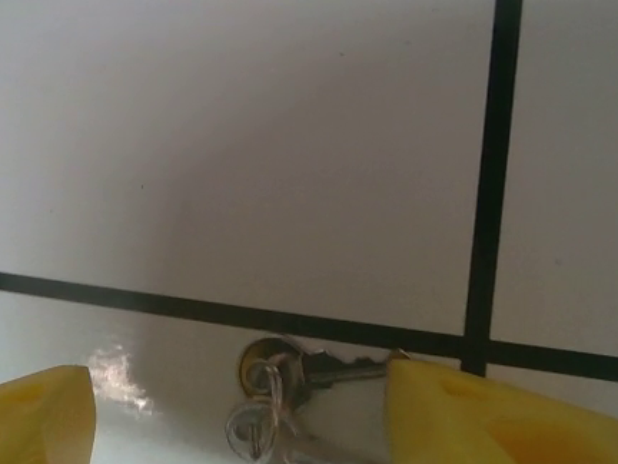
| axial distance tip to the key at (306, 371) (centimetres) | 0.6 |
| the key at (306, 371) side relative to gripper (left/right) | right |
